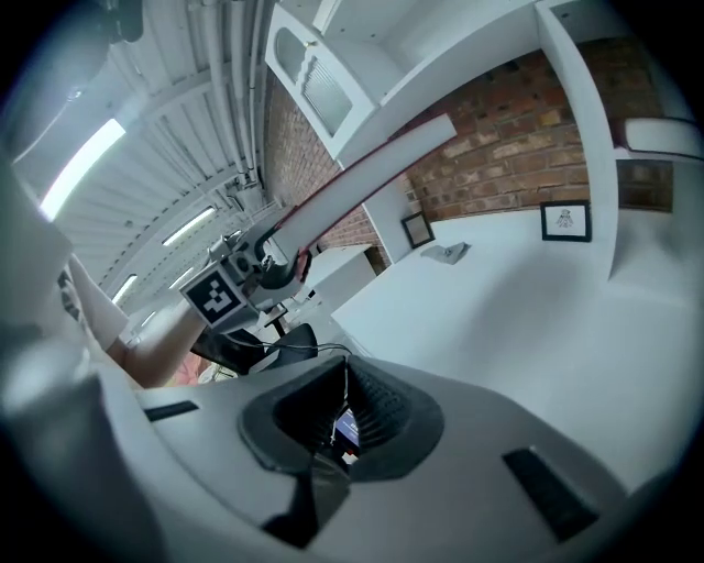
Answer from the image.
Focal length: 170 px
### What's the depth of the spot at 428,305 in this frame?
42.3 centimeters from the camera.

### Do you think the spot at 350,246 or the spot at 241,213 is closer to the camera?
Closer: the spot at 350,246

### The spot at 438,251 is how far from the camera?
I'd say 57.6 centimeters.

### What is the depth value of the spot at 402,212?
The camera is 72.8 centimeters from the spot at 402,212.

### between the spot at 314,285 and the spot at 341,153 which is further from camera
Farther: the spot at 314,285

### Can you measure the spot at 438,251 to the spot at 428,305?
That's roughly 26.0 centimeters.

